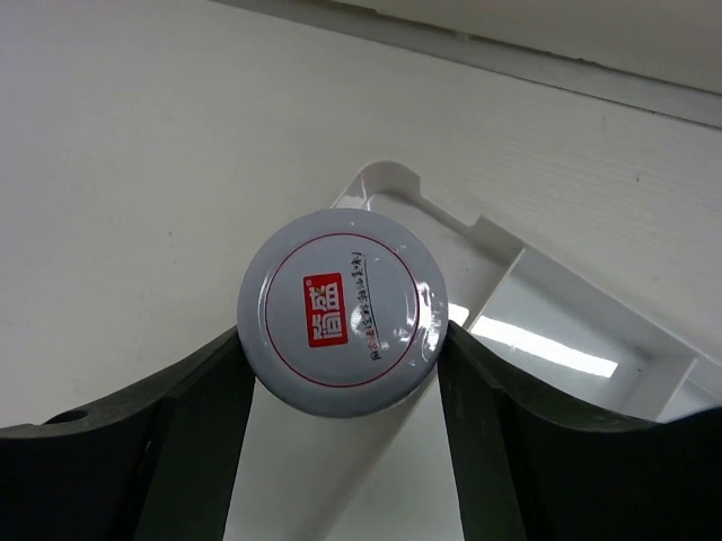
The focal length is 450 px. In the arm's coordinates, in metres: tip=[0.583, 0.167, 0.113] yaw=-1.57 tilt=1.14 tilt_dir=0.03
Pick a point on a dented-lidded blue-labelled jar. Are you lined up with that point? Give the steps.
Dented-lidded blue-labelled jar: pixel (344, 307)
Where the gripper would land if lowered vertically: (347, 331)
Offset right in the picture ≈ 0.002 m
Offset up in the picture ≈ 0.002 m
Picture right, in the arm's axes = (cos(yaw), sin(yaw)) = (cos(-1.57), sin(-1.57)) = (0.001, -1.000)
Picture up, in the arm's axes = (-sin(yaw), cos(yaw)) = (1.000, 0.001)
Move = offset right × picture right + offset up × picture up = 0.002 × (0.001, -1.000) + 0.002 × (1.000, 0.001) = (0.002, -0.002) m
Target = tip + move = (0.583, 0.167) + (0.002, -0.002) = (0.585, 0.165) m
Length of the move = √(0.002² + (-0.002)²) = 0.003 m
Lined up (within 0.02 m)? 0.003 < 0.02, so yes
